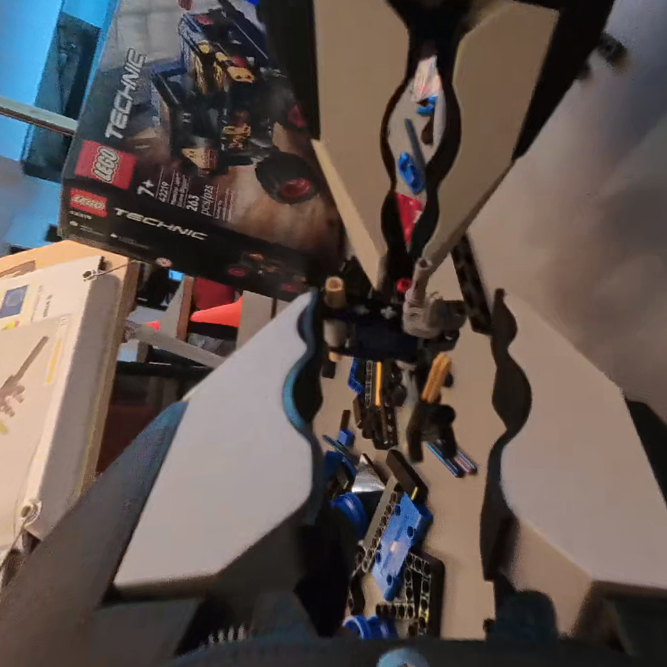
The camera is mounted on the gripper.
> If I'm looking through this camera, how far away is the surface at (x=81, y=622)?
62 millimeters.
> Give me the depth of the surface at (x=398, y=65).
131 millimeters.
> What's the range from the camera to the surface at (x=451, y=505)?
228 millimeters.
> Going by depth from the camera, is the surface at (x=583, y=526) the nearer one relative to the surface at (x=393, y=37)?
Yep.
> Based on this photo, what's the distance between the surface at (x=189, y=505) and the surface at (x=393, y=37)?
121 millimeters.
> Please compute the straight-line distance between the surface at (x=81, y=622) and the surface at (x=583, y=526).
66 millimeters.
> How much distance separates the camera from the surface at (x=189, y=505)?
75 millimeters.
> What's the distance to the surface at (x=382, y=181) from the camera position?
151 millimeters.
